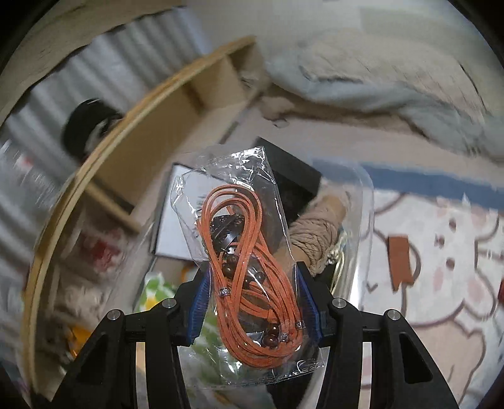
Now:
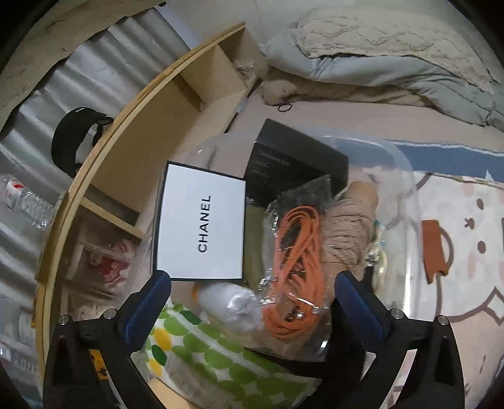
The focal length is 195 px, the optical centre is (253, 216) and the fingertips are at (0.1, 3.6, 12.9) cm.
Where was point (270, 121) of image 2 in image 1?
[260, 139]
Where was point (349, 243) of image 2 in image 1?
[312, 240]
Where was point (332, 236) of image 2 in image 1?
[299, 232]
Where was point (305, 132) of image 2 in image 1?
[287, 151]
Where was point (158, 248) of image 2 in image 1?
[159, 241]
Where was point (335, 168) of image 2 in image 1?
[308, 181]
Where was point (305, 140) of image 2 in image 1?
[286, 157]
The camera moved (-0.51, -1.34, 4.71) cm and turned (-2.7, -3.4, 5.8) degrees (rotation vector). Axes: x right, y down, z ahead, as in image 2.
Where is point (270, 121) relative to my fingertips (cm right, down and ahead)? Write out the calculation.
Match in image 1: (260, 139)
Lens distortion: small
Corrected for the turn = (260, 139) rotated by (2.7, 3.4, -5.8) degrees = (263, 127)
Disparity in x = 263 - 270 = -7 px, too small to triangulate
Depth by eye ≈ 18.2 cm
Right of the camera ≈ 1.7 cm
Down from the camera ≈ -9.7 cm
From the fingertips = (right, down, depth) - fingertips = (1.7, -9.7, 18.2) - (0.1, 3.6, 12.9) = (1.6, -13.3, 5.3) cm
Would the fingertips close on that exact spot? no
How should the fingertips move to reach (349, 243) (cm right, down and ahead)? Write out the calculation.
Match in image 1: (312, 240)
Lens distortion: too large to triangulate
Depth by eye ≈ 15.2 cm
Right of the camera ≈ 8.2 cm
Down from the camera ≈ 2.3 cm
From the fingertips = (right, down, depth) - fingertips = (8.2, 2.3, 15.2) - (0.1, 3.6, 12.9) = (8.1, -1.3, 2.3) cm
Would the fingertips close on that exact spot? no
